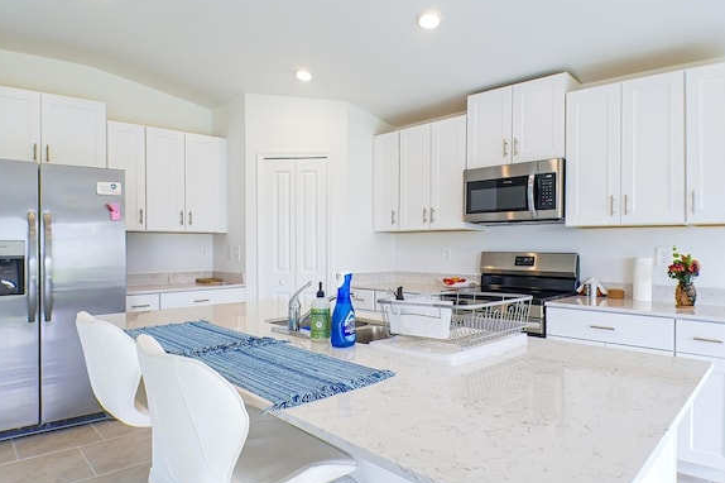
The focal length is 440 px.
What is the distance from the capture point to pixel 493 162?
3.26 meters

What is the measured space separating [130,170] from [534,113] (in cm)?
316

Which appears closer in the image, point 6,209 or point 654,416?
point 654,416

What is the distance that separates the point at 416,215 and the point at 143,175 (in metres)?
2.33

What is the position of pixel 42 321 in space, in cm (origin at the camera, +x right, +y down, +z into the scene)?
(-206, 52, 280)

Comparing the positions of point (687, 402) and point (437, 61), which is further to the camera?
point (437, 61)

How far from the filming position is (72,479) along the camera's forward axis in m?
2.26

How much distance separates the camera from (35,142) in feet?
10.3

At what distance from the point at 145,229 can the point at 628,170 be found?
11.7 ft

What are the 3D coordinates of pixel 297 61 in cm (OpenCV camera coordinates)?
(-48, -132, 325)

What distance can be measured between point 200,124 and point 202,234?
1093 millimetres

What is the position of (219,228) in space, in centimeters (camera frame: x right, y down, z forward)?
(-135, -12, 414)

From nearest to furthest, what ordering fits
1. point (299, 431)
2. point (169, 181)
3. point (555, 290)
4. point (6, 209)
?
point (299, 431), point (6, 209), point (555, 290), point (169, 181)

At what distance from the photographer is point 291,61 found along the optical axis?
326 cm

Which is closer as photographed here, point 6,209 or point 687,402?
point 687,402

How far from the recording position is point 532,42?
270 centimetres

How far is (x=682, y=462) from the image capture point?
2376 mm

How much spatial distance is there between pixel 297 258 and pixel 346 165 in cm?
93

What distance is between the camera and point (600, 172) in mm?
2804

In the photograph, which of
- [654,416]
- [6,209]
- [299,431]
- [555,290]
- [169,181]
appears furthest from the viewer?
[169,181]

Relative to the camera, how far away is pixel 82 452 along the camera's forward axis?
2566 mm

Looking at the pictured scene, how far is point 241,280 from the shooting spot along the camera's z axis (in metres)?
3.96

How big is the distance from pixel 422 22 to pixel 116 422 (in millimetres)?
3298
